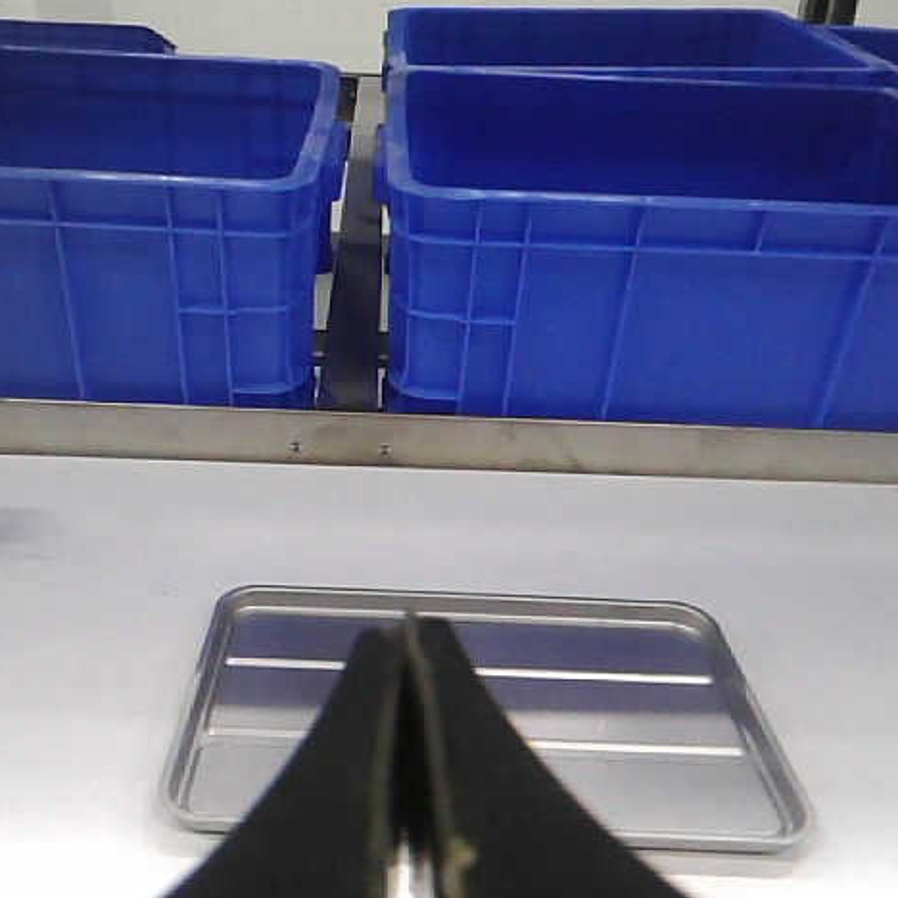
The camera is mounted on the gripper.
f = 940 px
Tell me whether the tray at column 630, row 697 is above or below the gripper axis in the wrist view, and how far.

0.178 m down.

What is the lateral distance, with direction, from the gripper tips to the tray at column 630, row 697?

0.100 m to the right.

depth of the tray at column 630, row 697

0.409 m.

